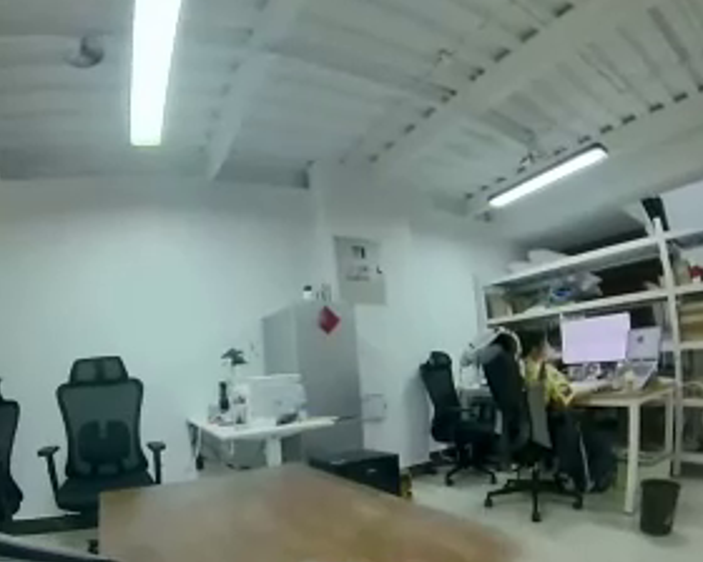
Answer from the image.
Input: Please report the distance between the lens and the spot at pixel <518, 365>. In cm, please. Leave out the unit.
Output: 221.8
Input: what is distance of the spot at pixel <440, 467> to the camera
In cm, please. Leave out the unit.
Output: 306.9
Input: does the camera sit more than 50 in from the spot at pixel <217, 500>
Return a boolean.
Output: False
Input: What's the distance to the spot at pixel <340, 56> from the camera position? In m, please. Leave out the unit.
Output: 2.227
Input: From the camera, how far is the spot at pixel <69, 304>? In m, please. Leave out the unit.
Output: 2.049
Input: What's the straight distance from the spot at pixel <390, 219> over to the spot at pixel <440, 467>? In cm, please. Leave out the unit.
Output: 221.4
